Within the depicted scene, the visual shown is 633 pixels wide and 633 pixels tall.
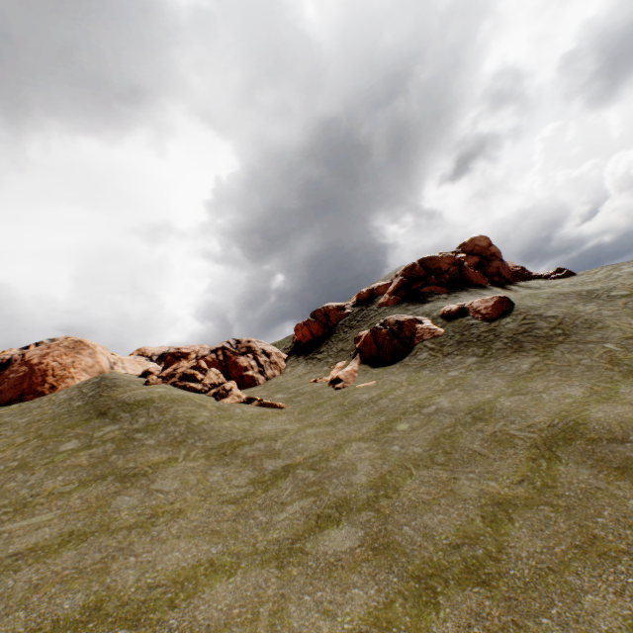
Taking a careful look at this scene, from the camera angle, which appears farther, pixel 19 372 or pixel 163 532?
pixel 19 372

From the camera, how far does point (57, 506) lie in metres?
10.5

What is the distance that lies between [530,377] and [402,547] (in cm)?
1174

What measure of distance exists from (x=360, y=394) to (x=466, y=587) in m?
13.6

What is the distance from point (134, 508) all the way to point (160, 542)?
90.3 inches

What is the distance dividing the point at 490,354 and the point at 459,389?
4.49m

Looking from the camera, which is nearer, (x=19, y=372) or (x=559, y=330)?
(x=559, y=330)

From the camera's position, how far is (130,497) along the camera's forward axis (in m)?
10.8

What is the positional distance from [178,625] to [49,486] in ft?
29.6

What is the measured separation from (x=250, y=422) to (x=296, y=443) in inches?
162

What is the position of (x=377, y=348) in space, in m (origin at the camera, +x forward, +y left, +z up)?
(26.16, -5.03, -2.66)

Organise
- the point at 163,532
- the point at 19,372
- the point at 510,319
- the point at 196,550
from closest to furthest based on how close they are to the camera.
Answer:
the point at 196,550 → the point at 163,532 → the point at 510,319 → the point at 19,372

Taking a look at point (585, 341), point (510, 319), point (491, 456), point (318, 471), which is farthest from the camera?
point (510, 319)

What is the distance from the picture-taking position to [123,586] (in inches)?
285

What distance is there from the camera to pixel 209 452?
45.3ft

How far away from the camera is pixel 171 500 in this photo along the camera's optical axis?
10.6 m

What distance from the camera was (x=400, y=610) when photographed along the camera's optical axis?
6.36 m

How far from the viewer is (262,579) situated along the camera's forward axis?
736 cm

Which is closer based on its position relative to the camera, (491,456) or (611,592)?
(611,592)

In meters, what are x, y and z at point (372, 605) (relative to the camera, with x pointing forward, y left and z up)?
(6.54, -1.15, -5.98)

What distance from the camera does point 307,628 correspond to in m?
6.08

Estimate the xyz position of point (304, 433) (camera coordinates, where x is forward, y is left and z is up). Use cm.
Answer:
(1507, 59, -558)

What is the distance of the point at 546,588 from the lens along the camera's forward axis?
20.2 feet
